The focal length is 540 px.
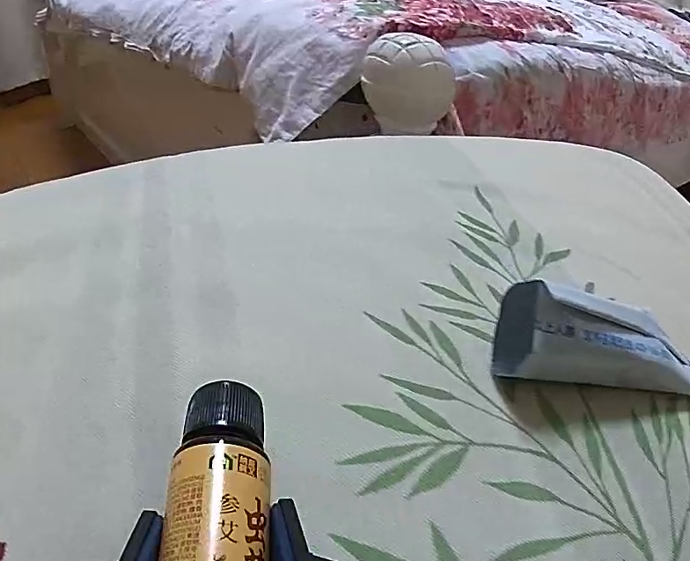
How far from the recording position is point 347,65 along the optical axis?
20.43 inches

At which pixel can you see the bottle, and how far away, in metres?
(215, 548), 0.091 metres

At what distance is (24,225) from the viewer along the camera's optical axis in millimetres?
219

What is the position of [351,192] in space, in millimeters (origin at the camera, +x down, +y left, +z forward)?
(-40, -4, 247)

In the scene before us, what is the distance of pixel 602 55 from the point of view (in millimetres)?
803

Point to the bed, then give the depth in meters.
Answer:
(33, 328), 0.167 meters

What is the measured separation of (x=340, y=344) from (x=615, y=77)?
875 mm

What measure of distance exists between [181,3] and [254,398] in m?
0.821

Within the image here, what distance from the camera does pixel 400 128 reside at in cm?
52.5

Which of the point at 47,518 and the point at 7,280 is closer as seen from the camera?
the point at 47,518

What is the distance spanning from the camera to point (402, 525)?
0.123m

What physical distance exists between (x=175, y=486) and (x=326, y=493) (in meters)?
0.042

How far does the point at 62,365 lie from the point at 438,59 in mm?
445

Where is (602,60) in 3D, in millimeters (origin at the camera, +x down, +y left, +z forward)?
(-383, -450, 788)

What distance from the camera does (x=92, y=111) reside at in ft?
4.982

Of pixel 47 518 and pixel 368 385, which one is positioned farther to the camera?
pixel 368 385

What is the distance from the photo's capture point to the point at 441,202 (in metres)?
0.247

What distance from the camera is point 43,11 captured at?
5.096 feet

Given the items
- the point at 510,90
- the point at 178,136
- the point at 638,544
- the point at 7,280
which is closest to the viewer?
the point at 638,544
